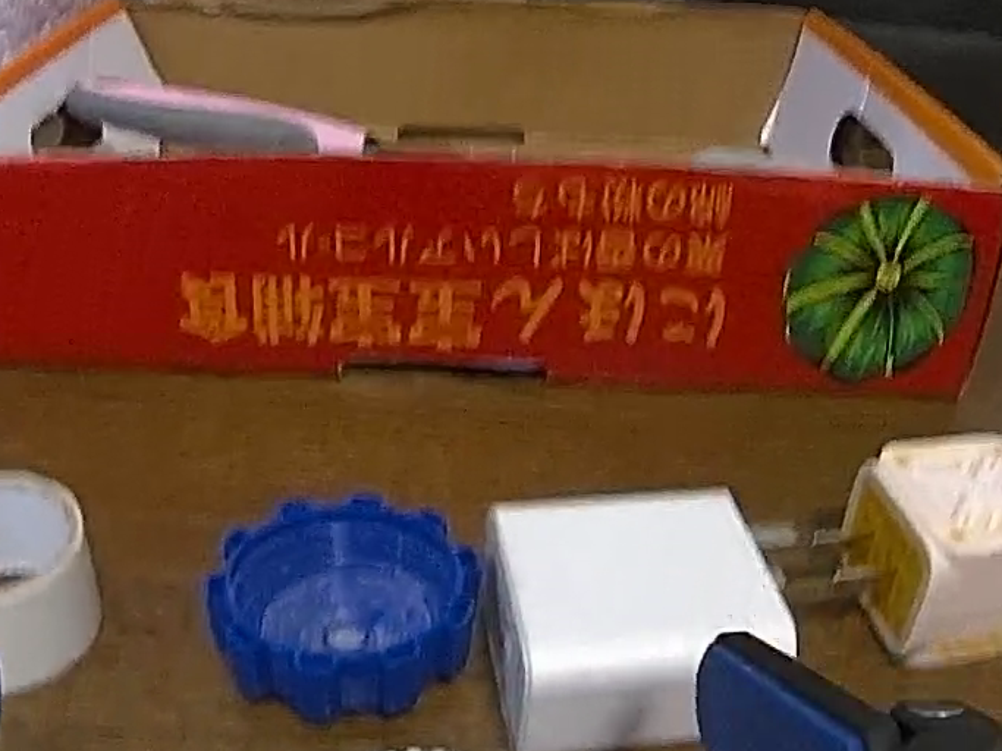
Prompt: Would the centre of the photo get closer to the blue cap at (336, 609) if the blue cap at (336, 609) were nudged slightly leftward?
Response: No

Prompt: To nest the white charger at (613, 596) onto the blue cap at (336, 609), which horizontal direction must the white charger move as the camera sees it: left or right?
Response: Left

